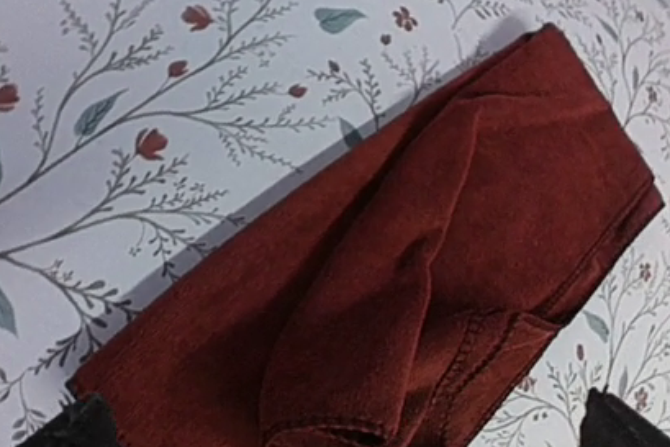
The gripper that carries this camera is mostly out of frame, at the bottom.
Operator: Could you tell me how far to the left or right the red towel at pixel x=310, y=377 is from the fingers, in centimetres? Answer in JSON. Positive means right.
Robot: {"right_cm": -1.4}
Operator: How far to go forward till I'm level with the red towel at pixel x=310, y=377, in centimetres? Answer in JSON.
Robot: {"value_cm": 7.9}
